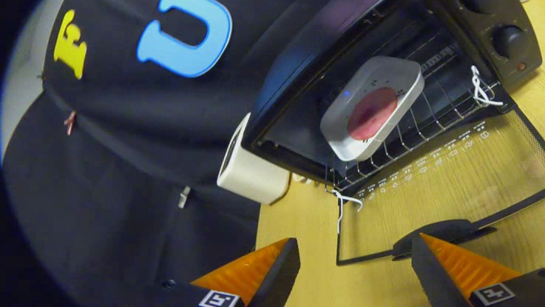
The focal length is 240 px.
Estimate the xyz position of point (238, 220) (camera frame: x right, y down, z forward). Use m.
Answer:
(-0.185, 0.367, 1.154)

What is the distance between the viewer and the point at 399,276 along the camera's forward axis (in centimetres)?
21.2

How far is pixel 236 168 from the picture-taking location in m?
0.526

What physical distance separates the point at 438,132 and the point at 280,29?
1.848 feet

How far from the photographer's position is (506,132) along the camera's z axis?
0.530 ft

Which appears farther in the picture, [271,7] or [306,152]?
[271,7]

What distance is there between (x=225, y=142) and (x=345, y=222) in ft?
2.201

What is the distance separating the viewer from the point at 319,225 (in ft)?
1.290

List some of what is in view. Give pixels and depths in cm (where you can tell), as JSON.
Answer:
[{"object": "white square plate", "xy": [373, 108], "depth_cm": 27.6}, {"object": "wire rack", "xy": [438, 110]}, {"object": "black toaster oven", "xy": [393, 51]}]

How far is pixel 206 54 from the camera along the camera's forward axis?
2.251ft

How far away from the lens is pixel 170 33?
2.115 feet

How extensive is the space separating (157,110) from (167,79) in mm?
152

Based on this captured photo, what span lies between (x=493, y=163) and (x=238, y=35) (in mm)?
701

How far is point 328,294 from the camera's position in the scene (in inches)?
11.70

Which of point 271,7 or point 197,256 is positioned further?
point 197,256

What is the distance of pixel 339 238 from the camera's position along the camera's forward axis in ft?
1.062

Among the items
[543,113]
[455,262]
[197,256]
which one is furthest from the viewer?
[197,256]

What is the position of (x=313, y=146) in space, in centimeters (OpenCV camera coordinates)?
(5.8, -1.2, 34.7)
